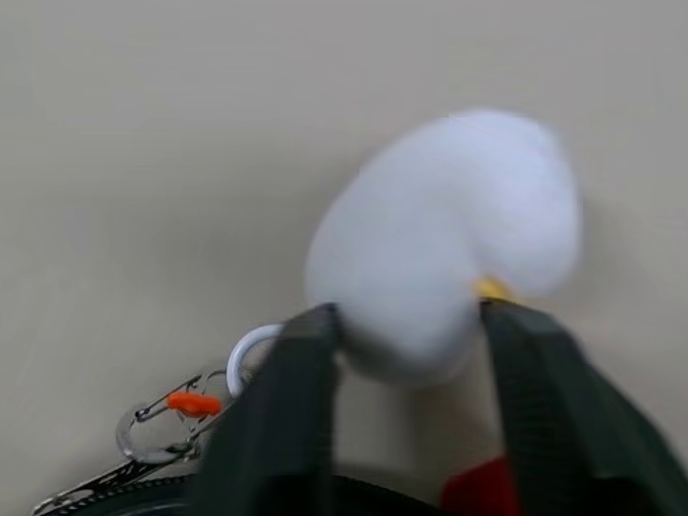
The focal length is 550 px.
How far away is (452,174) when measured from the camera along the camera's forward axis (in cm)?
10.2

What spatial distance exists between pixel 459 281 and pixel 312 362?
34mm

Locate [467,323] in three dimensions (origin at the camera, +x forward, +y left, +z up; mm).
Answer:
(96, -22, -11)

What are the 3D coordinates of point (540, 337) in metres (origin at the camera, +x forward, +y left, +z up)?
(0.076, -0.027, -0.011)

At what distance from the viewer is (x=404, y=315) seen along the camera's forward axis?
9.5 cm

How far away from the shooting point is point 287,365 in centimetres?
7.5

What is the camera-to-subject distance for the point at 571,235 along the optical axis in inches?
4.09

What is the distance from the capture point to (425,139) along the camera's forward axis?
108 millimetres

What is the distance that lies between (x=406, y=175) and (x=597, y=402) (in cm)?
5.3

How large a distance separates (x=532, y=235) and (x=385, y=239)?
2.6cm

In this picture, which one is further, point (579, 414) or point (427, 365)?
point (427, 365)

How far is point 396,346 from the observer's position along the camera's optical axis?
96 millimetres

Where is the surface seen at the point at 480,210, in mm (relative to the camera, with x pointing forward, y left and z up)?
(99, -24, 8)

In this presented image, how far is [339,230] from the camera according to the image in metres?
0.105

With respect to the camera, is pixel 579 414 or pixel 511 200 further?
pixel 511 200

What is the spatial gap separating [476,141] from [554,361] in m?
0.048

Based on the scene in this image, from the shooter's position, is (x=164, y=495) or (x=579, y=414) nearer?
(x=579, y=414)

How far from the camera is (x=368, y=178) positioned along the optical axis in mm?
108

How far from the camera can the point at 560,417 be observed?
0.219 ft

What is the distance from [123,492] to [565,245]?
104 mm
